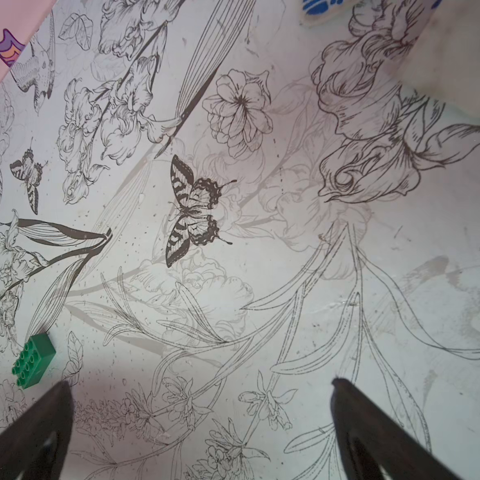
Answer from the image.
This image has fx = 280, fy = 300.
<question>In which lateral direction, left or right, does the green brick sit relative to the gripper? Reply in plain English.</question>
<answer>Relative to the gripper, the green brick is on the left.</answer>
<question>Along the approach direction, how far is the green brick past the fingertips? Reply in plain English.</question>
<answer>Along the gripper's pointing direction, the green brick lies ahead of the fingertips by 17.5 centimetres.</answer>
